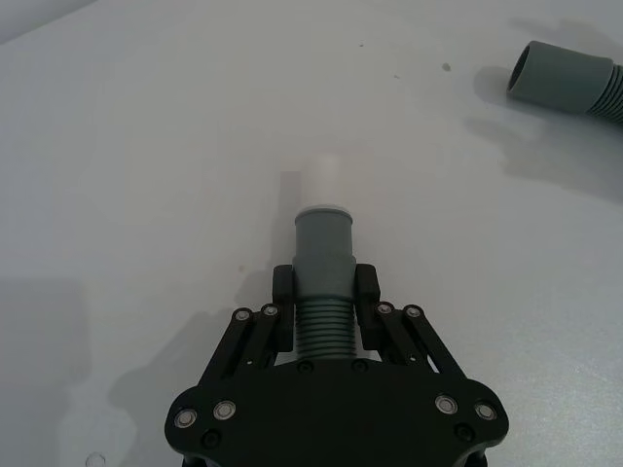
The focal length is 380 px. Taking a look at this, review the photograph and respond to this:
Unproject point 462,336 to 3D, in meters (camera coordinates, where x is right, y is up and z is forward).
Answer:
(0.069, -0.046, 0.173)

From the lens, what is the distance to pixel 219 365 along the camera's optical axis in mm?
128

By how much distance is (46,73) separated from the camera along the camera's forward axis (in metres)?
0.191

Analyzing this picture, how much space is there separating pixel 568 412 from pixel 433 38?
0.221 m

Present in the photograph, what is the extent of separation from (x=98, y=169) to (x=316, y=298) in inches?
4.62

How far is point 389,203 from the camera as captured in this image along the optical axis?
0.631 feet

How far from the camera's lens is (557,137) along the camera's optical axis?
0.226 m

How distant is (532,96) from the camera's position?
221 millimetres

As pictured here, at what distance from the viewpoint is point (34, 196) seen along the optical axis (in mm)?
167

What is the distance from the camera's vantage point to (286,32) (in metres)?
0.226

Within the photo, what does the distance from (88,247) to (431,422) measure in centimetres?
14.8

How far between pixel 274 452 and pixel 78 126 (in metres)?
0.173

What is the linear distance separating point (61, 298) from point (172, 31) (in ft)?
0.507

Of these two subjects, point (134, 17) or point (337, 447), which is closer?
point (337, 447)

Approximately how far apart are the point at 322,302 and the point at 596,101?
19.2cm

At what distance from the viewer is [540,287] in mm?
188

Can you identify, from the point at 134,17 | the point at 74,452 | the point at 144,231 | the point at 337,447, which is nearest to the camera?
the point at 337,447

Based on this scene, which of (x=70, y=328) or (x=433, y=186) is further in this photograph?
(x=433, y=186)

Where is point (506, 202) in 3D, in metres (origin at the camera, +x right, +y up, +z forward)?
(0.105, 0.017, 0.204)

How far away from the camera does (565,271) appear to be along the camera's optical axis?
7.59 inches

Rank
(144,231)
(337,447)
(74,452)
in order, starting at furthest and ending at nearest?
(144,231) > (74,452) > (337,447)

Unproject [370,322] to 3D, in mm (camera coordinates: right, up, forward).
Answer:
(23, -33, 147)

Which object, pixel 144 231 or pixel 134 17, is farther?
pixel 134 17
